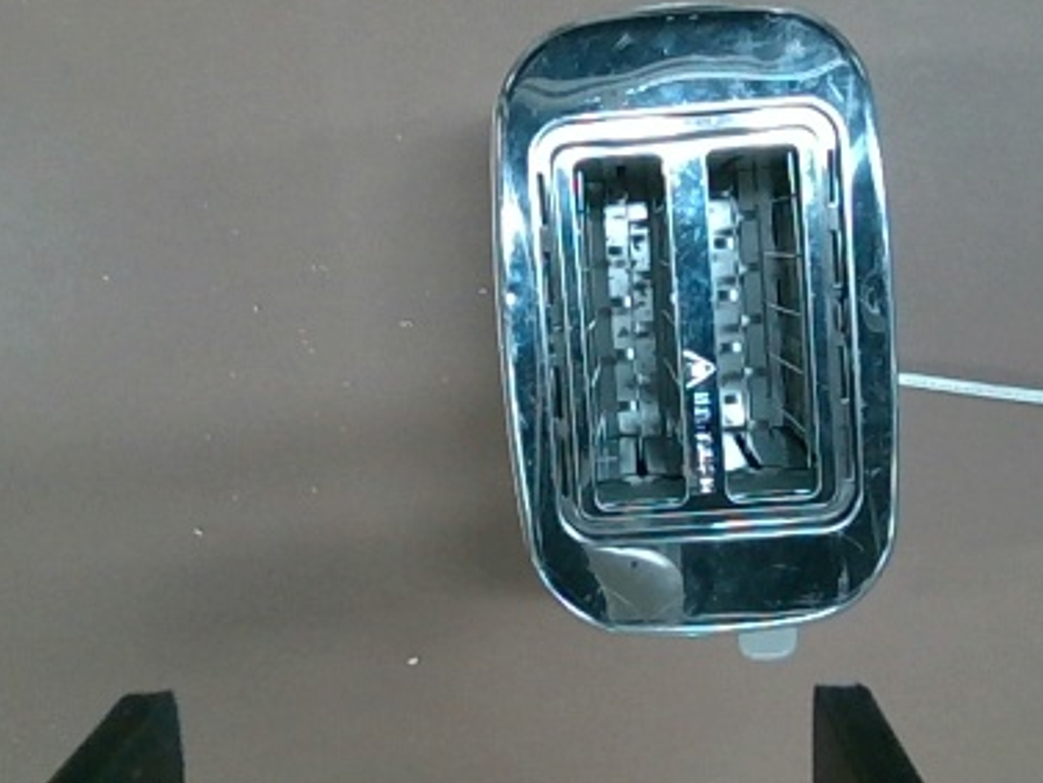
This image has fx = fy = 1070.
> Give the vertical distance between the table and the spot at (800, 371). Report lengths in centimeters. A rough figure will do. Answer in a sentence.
Relative to the table, the height of the spot at (800, 371) is 16 centimeters.
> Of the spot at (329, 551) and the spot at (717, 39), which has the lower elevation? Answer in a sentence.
Of the spot at (329, 551) and the spot at (717, 39), the spot at (329, 551) is lower.
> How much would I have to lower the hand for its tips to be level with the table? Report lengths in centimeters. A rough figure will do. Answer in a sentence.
To bring its tips level with the table, the hand must descend 44 centimeters.
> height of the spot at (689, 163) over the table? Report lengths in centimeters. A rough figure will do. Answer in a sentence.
The spot at (689, 163) is 18 centimeters above the table.
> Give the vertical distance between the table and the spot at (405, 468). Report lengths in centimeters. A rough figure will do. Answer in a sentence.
The spot at (405, 468) is 0 centimeters above the table.
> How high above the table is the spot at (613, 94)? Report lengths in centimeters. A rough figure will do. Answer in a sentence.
The spot at (613, 94) is 18 centimeters above the table.
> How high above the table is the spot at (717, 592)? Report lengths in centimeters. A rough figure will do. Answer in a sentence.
Measured up from the table, the spot at (717, 592) is at 18 centimeters.
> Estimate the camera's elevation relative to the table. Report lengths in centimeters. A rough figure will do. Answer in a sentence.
The camera is 60 centimeters above the table.
